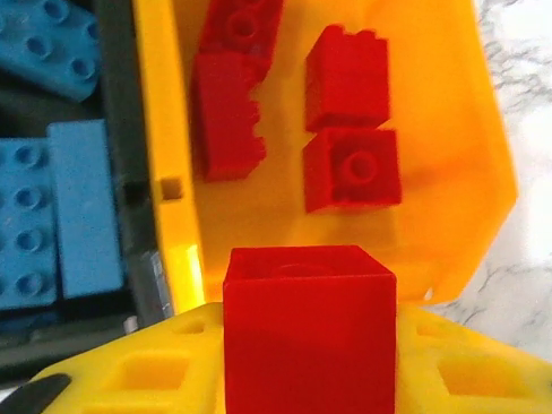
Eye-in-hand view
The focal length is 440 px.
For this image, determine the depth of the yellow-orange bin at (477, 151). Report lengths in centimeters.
15.6 centimeters.
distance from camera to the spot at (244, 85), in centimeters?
18.2 centimeters.
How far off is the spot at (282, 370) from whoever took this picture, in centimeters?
7.6 centimeters.
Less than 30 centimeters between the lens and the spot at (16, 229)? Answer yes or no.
Yes.
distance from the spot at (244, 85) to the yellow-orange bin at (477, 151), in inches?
3.7 inches.
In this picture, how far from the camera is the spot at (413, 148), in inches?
7.7 inches.
